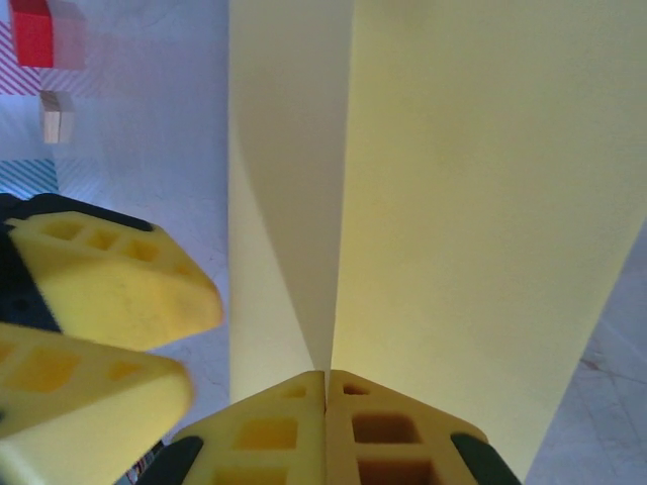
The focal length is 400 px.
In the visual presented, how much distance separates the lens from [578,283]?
0.08m

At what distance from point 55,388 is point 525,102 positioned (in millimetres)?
114

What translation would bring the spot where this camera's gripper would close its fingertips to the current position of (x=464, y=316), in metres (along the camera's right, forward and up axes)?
(0.036, 0.009, 0.016)

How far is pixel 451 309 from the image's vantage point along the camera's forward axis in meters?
0.10

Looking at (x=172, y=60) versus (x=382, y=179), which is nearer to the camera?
(x=382, y=179)

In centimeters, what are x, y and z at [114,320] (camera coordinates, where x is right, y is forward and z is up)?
(-6.6, 12.7, -2.5)

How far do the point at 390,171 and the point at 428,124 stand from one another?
17 mm

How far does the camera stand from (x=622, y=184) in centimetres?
7.2

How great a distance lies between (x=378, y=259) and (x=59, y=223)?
0.10 metres

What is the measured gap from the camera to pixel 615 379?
0.258 feet

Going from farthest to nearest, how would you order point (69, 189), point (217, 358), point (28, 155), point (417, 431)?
point (28, 155) → point (69, 189) → point (217, 358) → point (417, 431)

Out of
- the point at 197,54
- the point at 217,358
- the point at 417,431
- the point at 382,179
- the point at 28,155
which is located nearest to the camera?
the point at 417,431

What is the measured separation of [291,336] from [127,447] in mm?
87

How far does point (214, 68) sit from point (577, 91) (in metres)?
0.14

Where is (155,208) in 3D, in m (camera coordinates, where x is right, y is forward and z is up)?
(-0.109, 0.264, 0.024)

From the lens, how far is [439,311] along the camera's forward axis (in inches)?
4.25

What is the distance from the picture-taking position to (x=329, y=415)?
0.07 meters

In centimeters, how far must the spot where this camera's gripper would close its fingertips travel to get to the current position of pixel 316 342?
6.1

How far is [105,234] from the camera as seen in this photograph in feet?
0.42

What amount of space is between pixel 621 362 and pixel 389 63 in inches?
3.41

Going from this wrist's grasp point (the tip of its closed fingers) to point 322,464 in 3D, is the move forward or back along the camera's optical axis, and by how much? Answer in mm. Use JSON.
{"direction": "back", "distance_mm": 35}

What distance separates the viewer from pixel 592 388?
3.23 inches

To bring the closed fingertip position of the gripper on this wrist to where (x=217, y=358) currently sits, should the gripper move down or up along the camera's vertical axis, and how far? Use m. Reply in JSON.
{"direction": "down", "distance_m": 0.031}

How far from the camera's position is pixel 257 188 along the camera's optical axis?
6.51 inches

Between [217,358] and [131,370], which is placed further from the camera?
[217,358]

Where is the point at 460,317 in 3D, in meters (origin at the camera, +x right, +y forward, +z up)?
(0.037, 0.103, -0.019)

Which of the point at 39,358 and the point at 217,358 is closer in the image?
the point at 39,358
